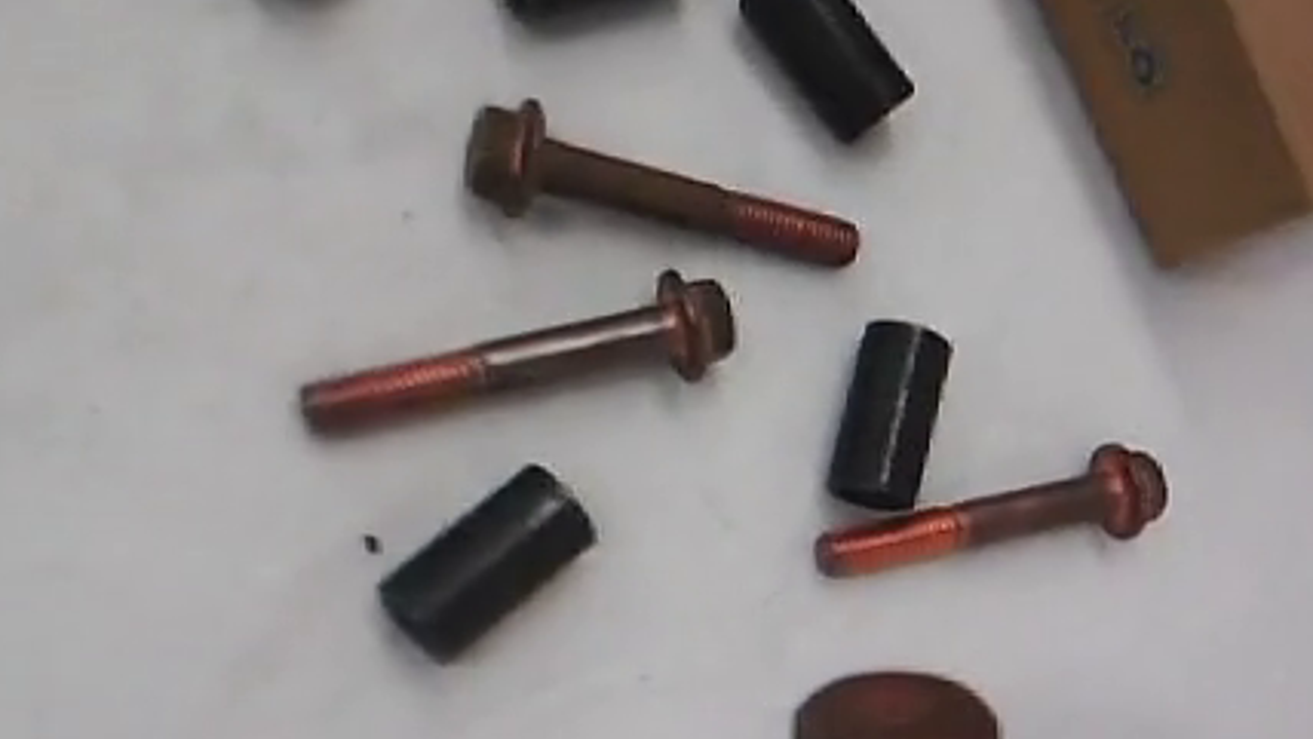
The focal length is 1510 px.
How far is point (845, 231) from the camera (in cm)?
29.0
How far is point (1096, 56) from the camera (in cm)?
31.2
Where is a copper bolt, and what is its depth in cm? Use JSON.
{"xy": [685, 329], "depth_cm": 27.0}
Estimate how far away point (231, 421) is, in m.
0.251
